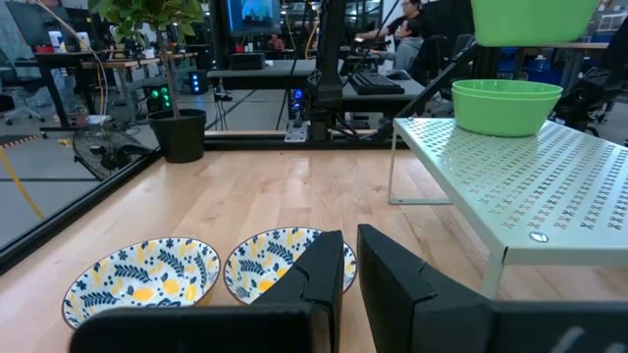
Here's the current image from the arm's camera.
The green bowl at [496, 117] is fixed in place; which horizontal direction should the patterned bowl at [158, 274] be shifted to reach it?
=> Right.
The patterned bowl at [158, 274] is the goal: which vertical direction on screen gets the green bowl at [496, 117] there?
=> Down.
